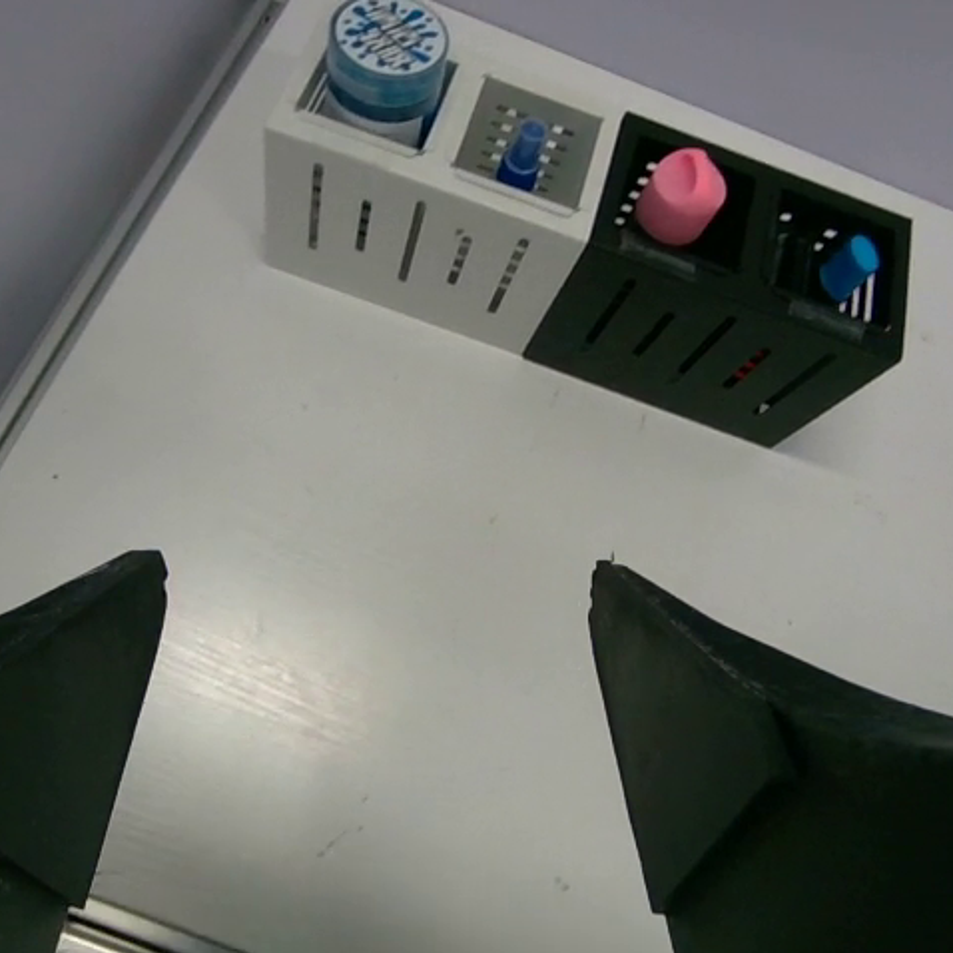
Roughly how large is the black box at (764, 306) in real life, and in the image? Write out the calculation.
Physical size: about 18.5 cm
Edges: (591, 240), (900, 358)
Size in the image = sqrt((900 - 591)^2 + (358 - 240)^2) = 331 px
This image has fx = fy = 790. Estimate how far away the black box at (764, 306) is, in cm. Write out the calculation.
Distance from the camera = focal length * physical size / size in the image = 790 * 18.5 / 331 = 44.2 cm
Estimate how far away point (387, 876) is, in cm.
42.0
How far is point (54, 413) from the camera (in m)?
0.480
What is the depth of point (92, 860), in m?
0.119
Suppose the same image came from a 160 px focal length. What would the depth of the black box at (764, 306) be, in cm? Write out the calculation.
Distance from the camera = focal length * physical size / size in the image = 160 * 18.5 / 331 = 8.9 cm
